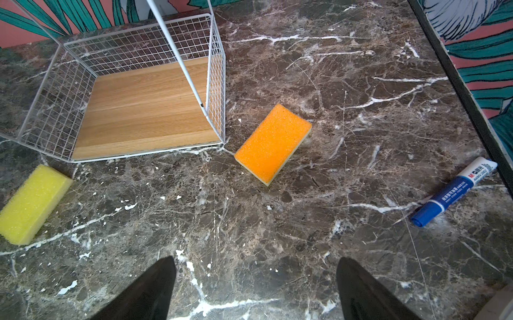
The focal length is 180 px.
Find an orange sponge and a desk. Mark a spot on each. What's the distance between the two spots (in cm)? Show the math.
Orange sponge: at (273, 144), depth: about 28.4 cm
Desk: at (361, 83), depth: about 32.3 cm
Offset across the image: about 19.5 cm
Depth offset = 32.3 - 28.4 = 3.9 cm
Straight-line distance = sqrt(offset across the image^2 + depth offset^2) = sqrt(19.5^2 + 3.9^2) = 19.9 cm
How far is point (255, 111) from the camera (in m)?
0.334
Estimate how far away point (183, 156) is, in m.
0.321
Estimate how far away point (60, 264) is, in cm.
28.6
